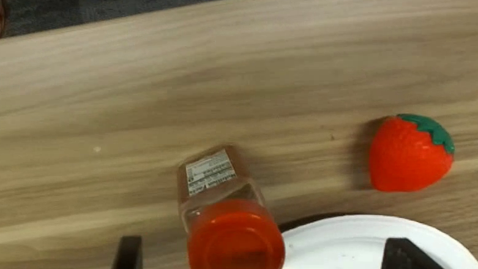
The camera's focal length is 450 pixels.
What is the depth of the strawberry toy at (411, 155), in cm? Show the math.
Physical size ≈ 4.5 cm
Edges: (411, 114), (411, 191)
Size in pixels = 191 − 114 = 77 px
Distance = focal length × physical size ÷ size in pixels = 450 × 4.5 ÷ 77 = 26.3 cm
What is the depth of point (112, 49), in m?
0.270
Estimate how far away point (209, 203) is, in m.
0.212
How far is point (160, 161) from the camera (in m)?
0.295
